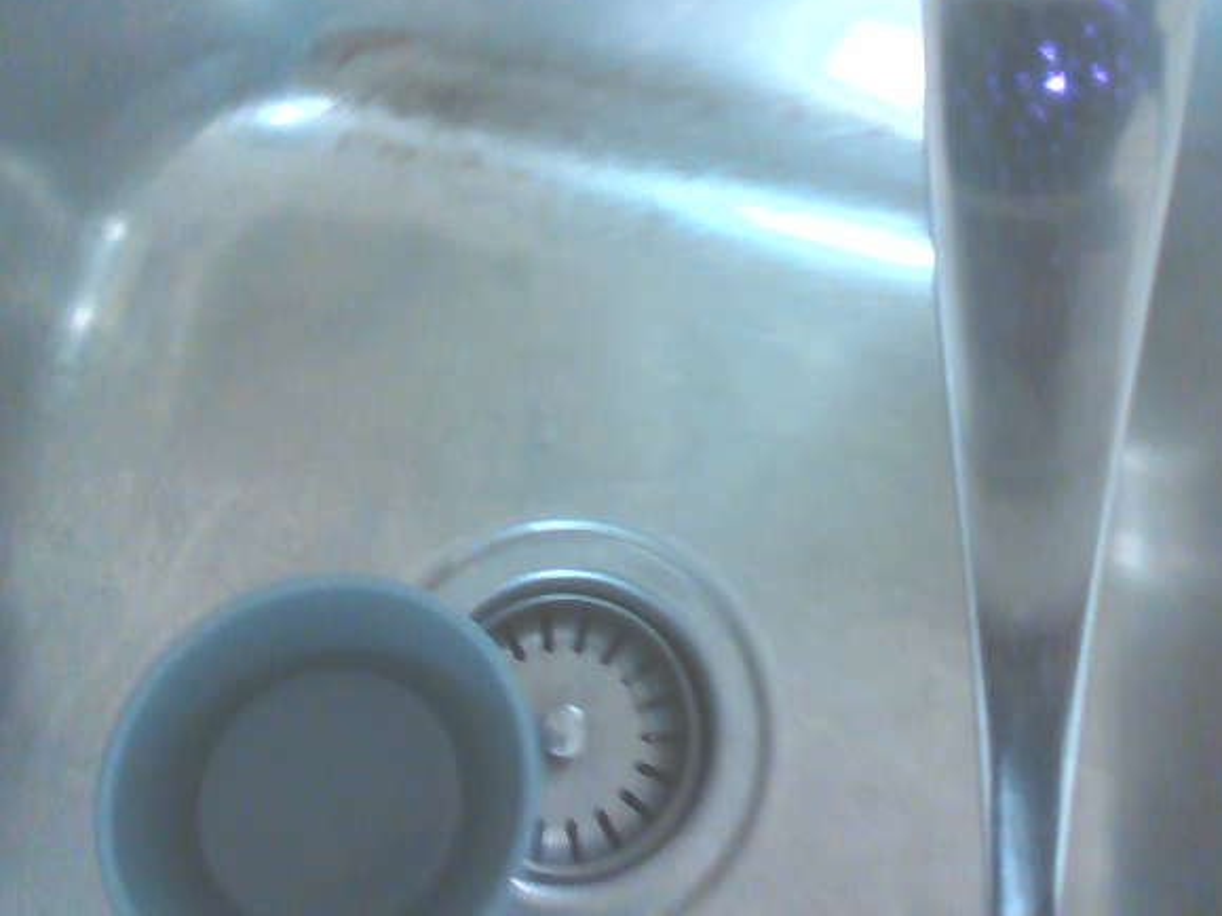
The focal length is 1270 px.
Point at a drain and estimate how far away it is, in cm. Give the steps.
Position in the image: (606, 684)
Edges: (571, 572), (629, 864)
Size in the image = √((629 − 571)² + (864 − 572)²) = 298 px
Real size ≈ 8.8 cm
Depth = focal length × real size ÷ size in the image = 1270 × 8.8 ÷ 298 = 37.5 cm
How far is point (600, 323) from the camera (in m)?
0.422
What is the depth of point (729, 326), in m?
0.429
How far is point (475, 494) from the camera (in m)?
0.400
